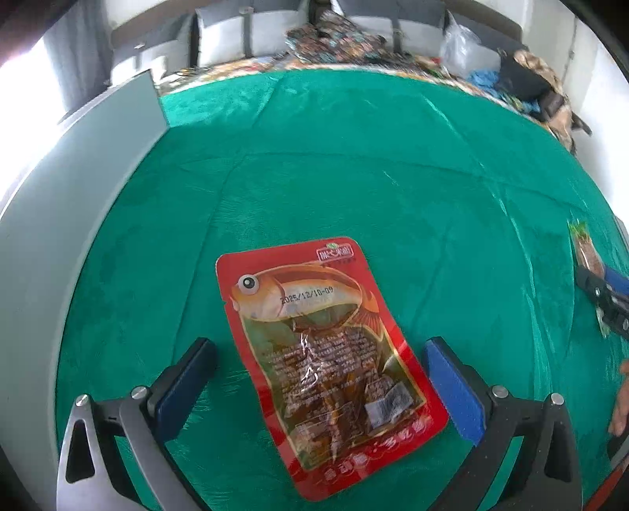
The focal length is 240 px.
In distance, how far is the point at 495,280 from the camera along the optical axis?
0.134 meters

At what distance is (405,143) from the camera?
0.212 metres

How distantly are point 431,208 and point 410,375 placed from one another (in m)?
0.123

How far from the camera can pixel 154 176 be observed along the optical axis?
0.642 ft

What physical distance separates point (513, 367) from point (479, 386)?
0.076 metres

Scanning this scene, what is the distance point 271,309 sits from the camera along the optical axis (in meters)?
0.108

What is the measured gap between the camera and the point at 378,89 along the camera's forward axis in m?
0.300

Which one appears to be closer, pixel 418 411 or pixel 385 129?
pixel 418 411

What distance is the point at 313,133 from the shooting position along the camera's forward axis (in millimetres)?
217

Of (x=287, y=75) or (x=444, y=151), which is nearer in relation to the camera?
(x=444, y=151)

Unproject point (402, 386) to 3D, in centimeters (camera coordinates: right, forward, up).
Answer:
(4.0, 10.0, -5.5)

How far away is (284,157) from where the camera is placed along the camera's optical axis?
19.6 cm

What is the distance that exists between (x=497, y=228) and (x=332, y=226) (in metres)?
0.138

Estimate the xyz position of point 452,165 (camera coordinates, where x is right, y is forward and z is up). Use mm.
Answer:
(134, 197, 103)

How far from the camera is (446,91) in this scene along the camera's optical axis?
0.340m

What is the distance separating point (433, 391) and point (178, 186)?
0.797 ft

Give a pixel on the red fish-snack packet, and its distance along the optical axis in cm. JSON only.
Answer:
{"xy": [326, 362], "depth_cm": 10.1}

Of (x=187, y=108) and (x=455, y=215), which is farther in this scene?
(x=187, y=108)
